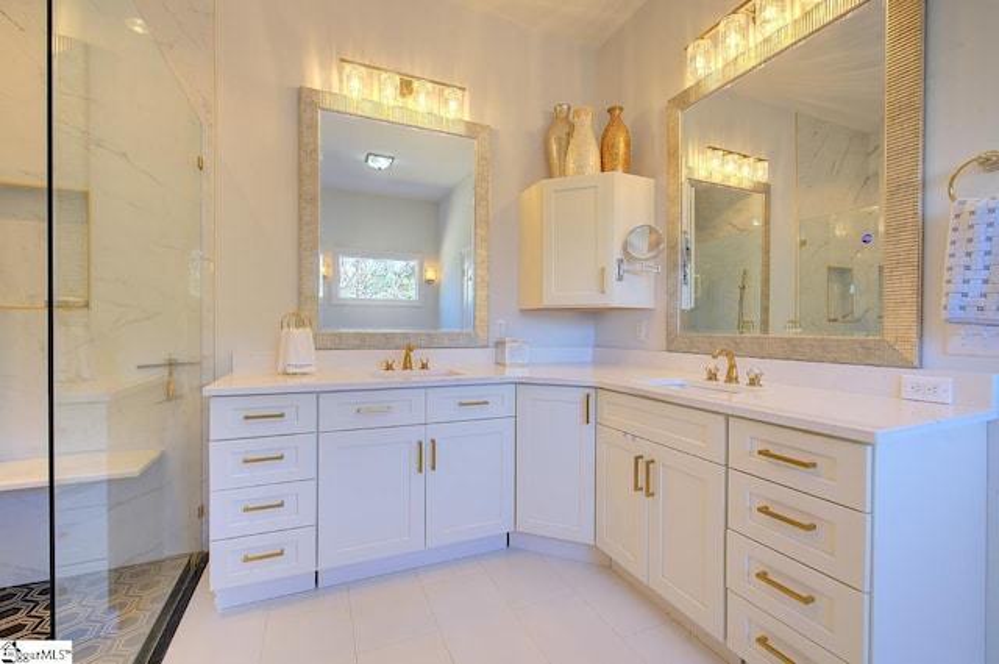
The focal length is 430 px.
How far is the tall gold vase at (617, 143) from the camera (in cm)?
249.4
